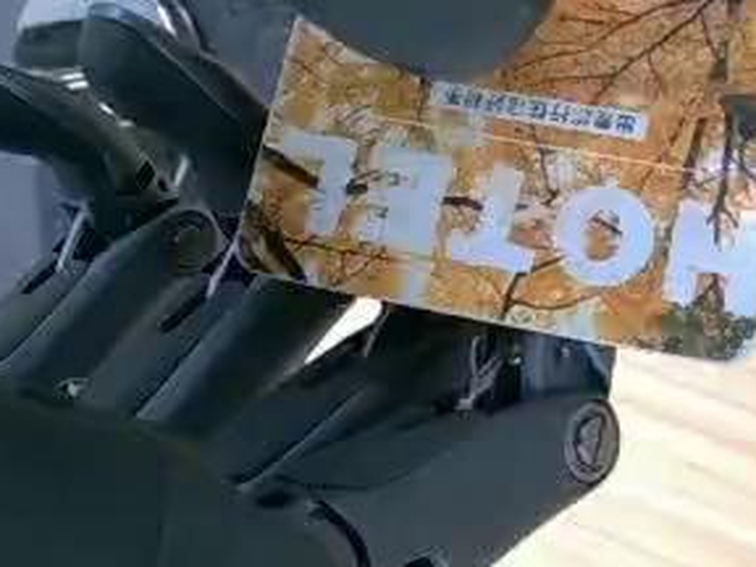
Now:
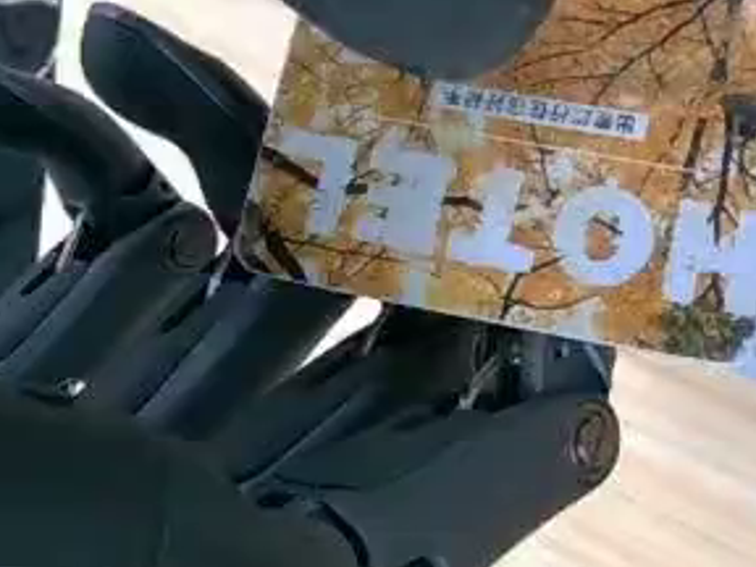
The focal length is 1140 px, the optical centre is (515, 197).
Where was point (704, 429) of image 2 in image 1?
out of view
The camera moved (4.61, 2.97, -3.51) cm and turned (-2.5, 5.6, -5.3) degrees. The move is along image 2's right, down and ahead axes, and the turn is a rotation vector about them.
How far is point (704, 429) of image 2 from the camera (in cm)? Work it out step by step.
In image 1: out of view, so can't triangulate
Depth ≈ 20.6 cm
